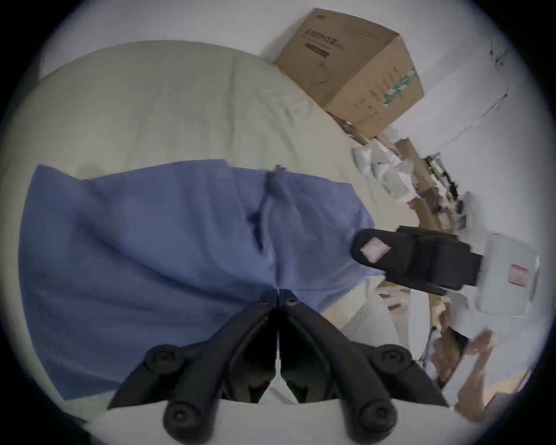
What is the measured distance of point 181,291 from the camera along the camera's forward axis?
99 millimetres

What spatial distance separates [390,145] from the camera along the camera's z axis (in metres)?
0.99

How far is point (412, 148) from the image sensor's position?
1050mm

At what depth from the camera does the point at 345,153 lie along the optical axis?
1.337ft

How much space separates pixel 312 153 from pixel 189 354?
1.076 ft

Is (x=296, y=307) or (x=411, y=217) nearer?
(x=296, y=307)

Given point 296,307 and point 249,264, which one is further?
point 249,264

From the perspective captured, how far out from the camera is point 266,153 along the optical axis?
221 millimetres

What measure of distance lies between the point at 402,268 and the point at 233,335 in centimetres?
13.0

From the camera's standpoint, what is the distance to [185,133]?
0.535 ft

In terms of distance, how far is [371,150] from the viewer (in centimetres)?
56.6

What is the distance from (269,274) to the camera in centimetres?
13.6

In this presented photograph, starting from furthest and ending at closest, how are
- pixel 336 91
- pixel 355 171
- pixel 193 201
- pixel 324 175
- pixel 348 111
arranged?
pixel 348 111 > pixel 336 91 > pixel 355 171 > pixel 324 175 > pixel 193 201

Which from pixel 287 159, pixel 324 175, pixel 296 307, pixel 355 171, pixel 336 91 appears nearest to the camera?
pixel 296 307

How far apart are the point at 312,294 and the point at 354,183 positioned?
286 mm

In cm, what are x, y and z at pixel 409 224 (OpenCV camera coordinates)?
(54.4, 0.7, 54.0)

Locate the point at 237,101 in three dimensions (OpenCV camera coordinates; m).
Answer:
(-0.078, -0.231, 0.251)

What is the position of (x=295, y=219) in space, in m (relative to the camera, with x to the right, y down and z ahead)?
(0.018, -0.004, 0.170)

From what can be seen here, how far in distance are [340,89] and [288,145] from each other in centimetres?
48.5

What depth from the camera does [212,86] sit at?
0.786ft

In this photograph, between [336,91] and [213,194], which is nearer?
[213,194]

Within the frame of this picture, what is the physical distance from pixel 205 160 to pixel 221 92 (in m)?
0.22

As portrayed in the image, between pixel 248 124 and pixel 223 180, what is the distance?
14.1cm
